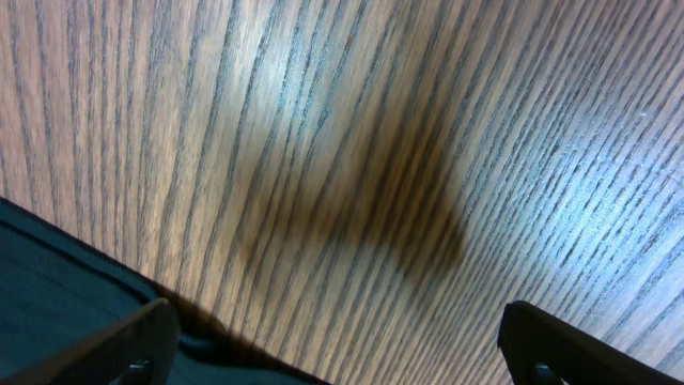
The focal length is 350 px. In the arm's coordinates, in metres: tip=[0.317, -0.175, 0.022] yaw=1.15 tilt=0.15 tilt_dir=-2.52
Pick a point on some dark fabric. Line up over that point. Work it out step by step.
Dark fabric: at (70, 292)
Where the gripper would land: (349, 260)
Offset right in the picture ~ -0.121 m
Offset up in the picture ~ -0.028 m
Picture right, in the arm's axes = (cos(yaw), sin(yaw)) = (cos(1.15), sin(1.15)) = (0.408, 0.913)
Picture up, in the arm's axes = (-sin(yaw), cos(yaw)) = (-0.913, 0.408)
Move = offset right * picture right + offset up * picture up = -0.121 * (0.408, 0.913) + (-0.028) * (-0.913, 0.408) = (-0.024, -0.122) m
New position = tip + move = (0.317, -0.175) + (-0.024, -0.122) = (0.293, -0.297) m
Length of the move = sqrt((-0.024)**2 + (-0.122)**2) = 0.124 m
Lined up before the move (within 0.02 m)? 0.124 >= 0.02, so no
